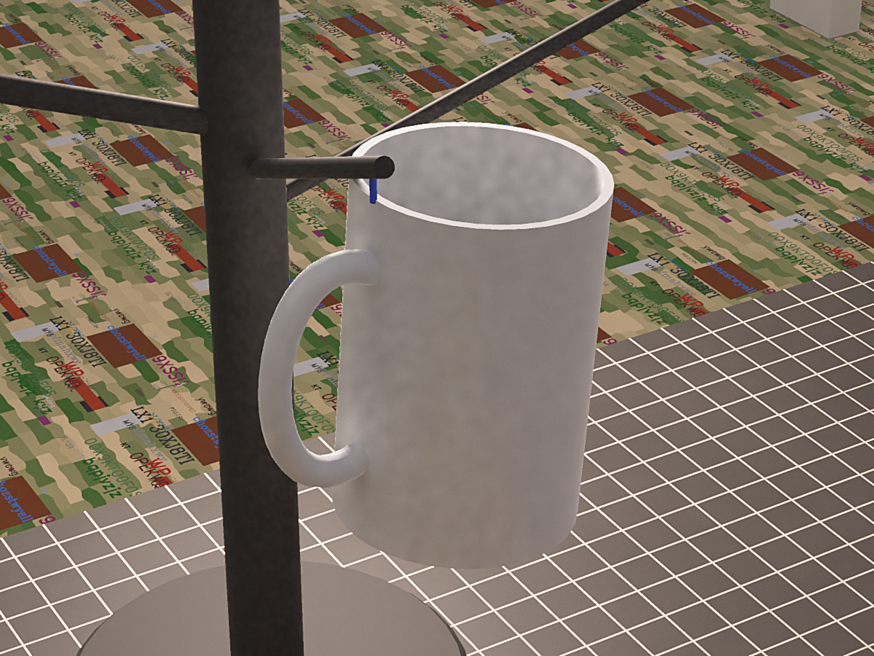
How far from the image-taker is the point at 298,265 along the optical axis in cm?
260.9

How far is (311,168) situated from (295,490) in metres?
0.171

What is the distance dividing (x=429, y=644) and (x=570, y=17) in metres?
2.466

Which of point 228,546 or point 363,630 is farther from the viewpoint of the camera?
point 363,630

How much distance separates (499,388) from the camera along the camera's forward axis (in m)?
0.656

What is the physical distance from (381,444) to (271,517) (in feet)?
0.464

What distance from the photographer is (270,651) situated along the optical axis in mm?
834

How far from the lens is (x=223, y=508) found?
2.660ft

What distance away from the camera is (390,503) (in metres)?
0.680

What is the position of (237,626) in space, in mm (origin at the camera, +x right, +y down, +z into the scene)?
(-75, 111, 833)

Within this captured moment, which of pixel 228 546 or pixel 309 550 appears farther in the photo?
pixel 309 550

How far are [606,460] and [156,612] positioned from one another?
230 millimetres

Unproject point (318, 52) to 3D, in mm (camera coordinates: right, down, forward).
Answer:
(-167, -388, 3150)

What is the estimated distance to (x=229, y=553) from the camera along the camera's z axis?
81.8cm

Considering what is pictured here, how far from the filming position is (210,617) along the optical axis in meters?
0.889

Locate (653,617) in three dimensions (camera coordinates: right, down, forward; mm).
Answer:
(89, 118, 912)

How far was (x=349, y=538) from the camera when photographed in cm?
96.0

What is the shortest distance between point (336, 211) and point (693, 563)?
5.960ft

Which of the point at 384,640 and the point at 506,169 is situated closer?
the point at 506,169

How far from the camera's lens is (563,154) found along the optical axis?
0.691m

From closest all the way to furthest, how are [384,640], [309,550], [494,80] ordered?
1. [494,80]
2. [384,640]
3. [309,550]

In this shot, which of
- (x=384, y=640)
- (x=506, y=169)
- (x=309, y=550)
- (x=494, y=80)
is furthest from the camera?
(x=309, y=550)

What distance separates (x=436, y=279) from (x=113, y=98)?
13.9cm
